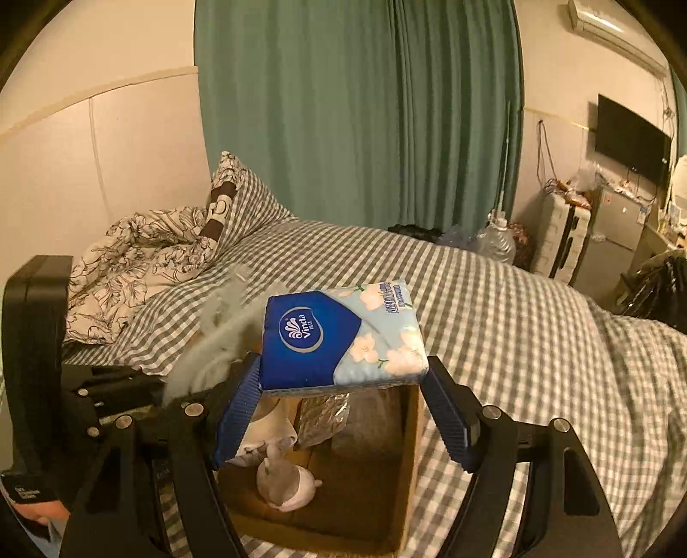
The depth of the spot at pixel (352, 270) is 45.7 centimeters.
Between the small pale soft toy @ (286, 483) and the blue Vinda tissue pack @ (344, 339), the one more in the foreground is the blue Vinda tissue pack.
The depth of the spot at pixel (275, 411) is 19.5 centimeters.
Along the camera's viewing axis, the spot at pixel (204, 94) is 54.5 centimeters out.
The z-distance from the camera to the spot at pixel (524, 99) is 113.1 centimeters.
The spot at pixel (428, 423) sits 23.7 centimeters from the camera.
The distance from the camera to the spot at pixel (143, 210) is 51.3 centimeters.
